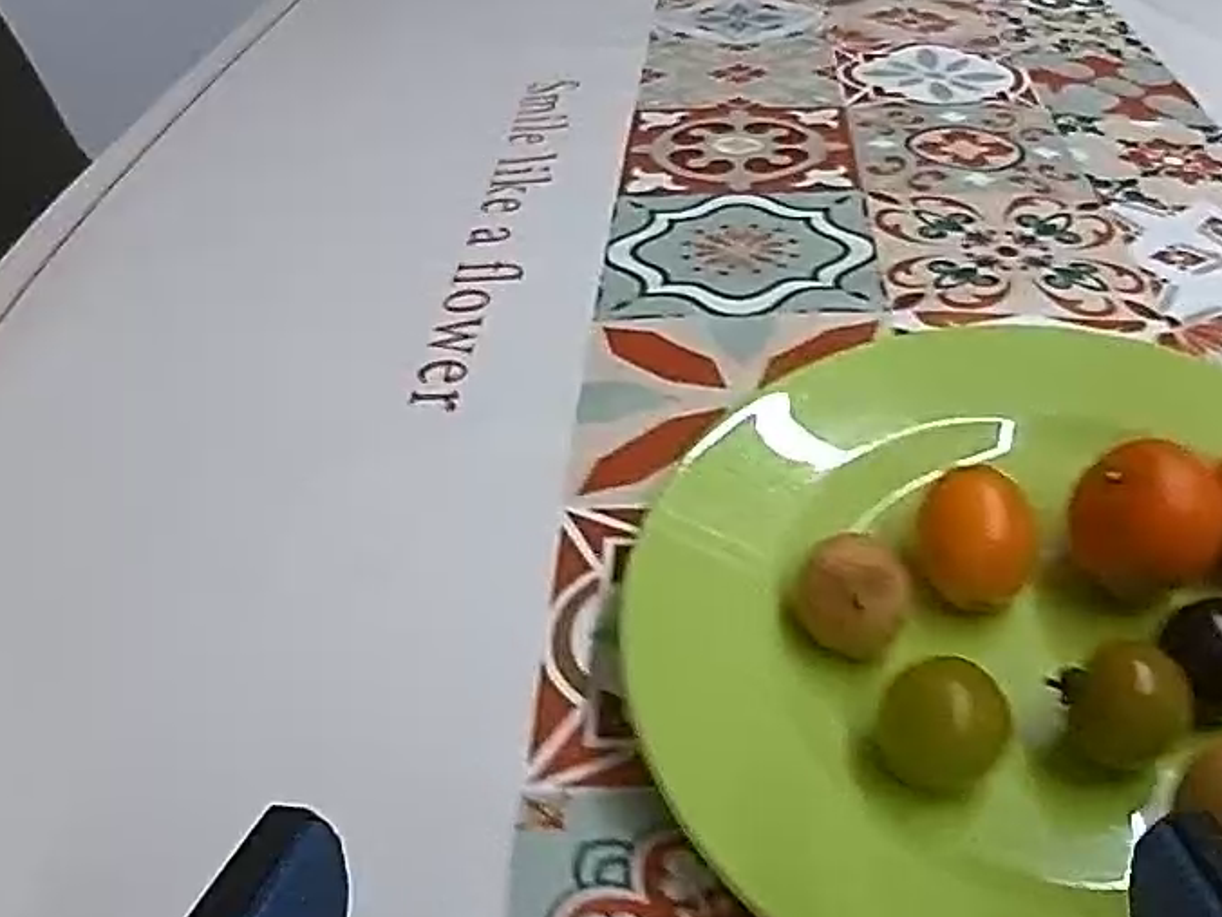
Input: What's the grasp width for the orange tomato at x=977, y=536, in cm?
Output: 3.0 centimeters
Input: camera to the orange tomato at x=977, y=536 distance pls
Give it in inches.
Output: 9.9 inches
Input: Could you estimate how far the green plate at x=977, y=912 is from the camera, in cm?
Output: 19.7 centimeters
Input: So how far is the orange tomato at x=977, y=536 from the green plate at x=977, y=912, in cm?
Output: 8.9 centimeters
